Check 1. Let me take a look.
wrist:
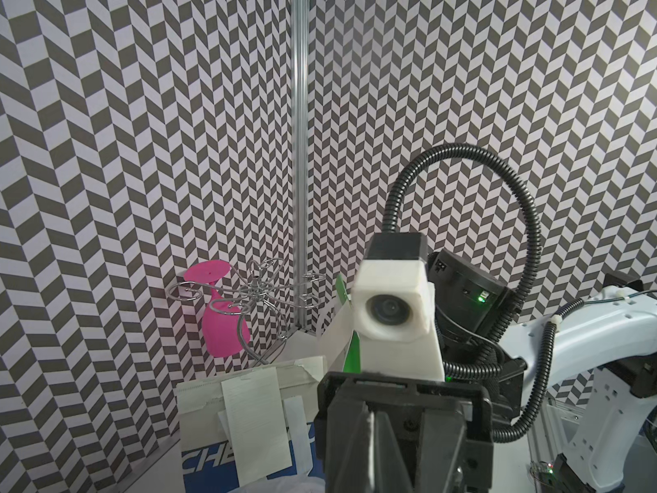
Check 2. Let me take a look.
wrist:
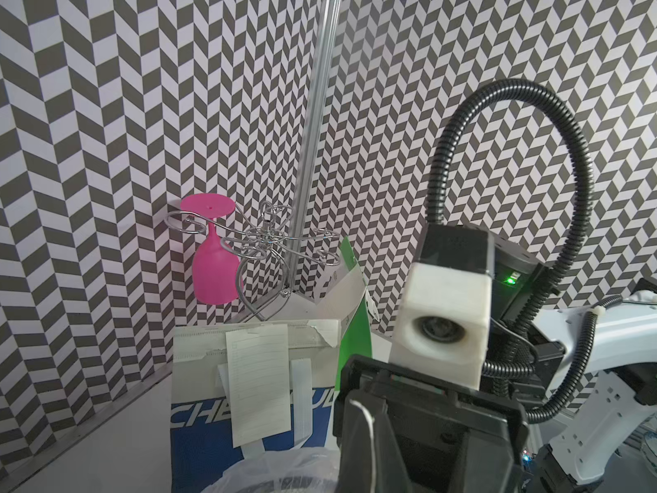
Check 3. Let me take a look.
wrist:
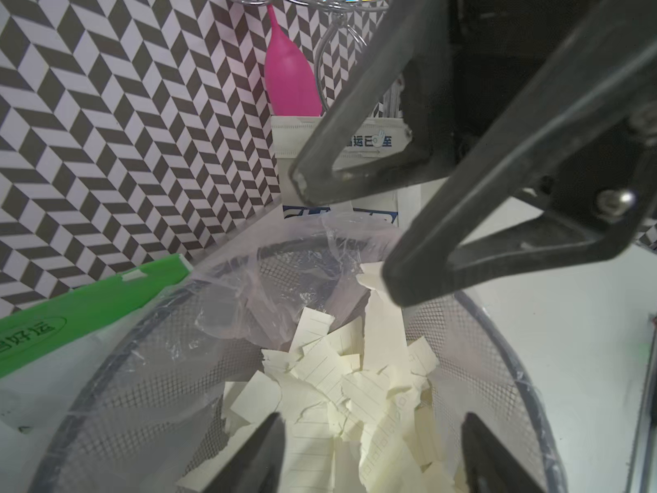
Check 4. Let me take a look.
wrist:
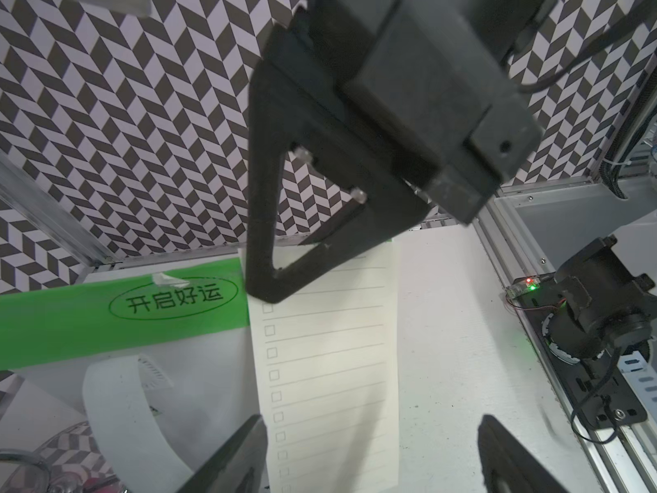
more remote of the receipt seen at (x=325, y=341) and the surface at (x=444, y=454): surface at (x=444, y=454)
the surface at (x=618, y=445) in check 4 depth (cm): 25
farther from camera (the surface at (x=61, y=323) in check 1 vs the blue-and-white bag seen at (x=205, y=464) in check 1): surface at (x=61, y=323) in check 1
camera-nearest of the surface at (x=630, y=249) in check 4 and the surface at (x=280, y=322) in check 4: surface at (x=280, y=322) in check 4
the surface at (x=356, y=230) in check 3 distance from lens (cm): 20
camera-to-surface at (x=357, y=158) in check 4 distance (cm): 9
